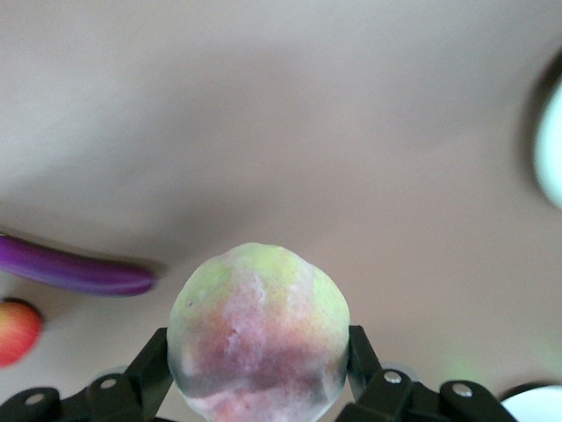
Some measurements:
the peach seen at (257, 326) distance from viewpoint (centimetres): 11.9
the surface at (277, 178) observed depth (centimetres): 36.8
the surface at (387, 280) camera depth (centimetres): 44.1
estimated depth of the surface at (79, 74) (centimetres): 31.1
